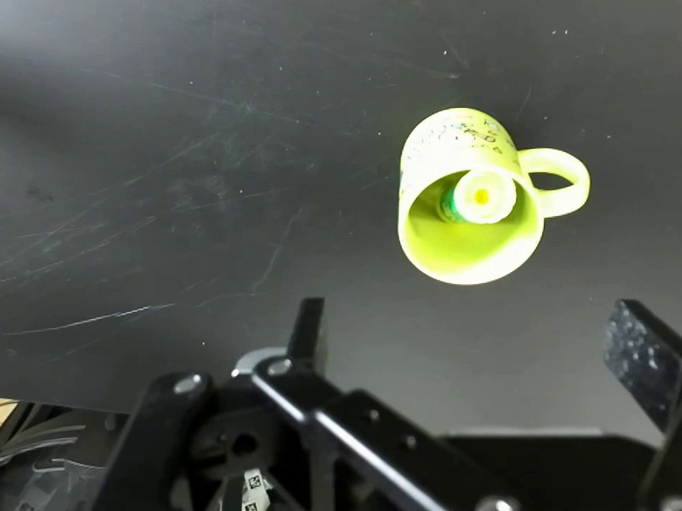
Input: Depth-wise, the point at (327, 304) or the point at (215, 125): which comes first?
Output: the point at (215, 125)
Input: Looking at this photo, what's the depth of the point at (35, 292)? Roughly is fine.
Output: approximately 20 inches
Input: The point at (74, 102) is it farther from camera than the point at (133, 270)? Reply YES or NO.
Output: NO
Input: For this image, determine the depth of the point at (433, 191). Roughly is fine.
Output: approximately 14 inches
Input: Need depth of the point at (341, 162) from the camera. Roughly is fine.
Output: approximately 16 inches
